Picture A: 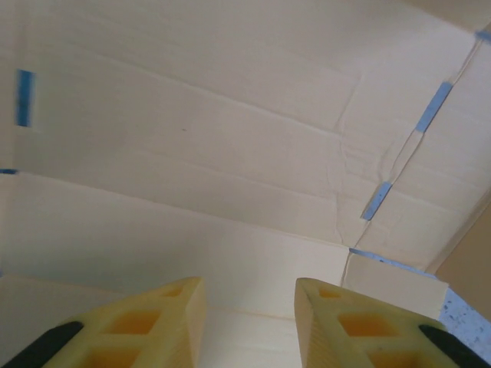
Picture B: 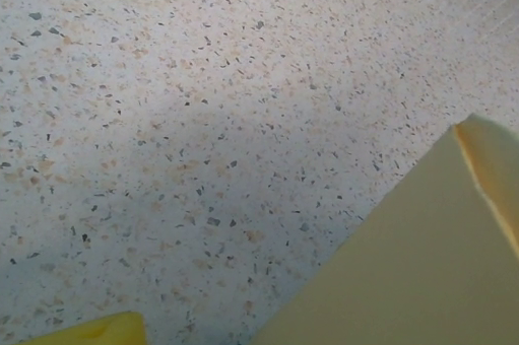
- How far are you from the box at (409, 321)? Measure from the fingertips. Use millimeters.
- 43 mm
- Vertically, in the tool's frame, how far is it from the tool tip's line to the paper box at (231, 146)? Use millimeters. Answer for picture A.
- up 32 mm
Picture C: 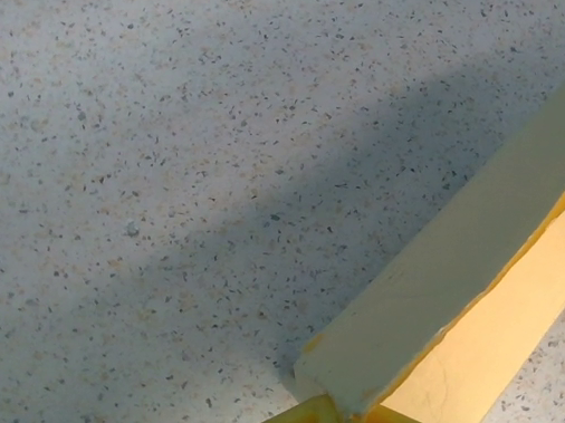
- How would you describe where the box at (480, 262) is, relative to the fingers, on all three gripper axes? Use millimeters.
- right 34 mm / up 24 mm / forward 28 mm
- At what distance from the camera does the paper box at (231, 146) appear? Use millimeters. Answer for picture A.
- 117 mm
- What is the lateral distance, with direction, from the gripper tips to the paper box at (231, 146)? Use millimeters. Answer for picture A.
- left 8 mm
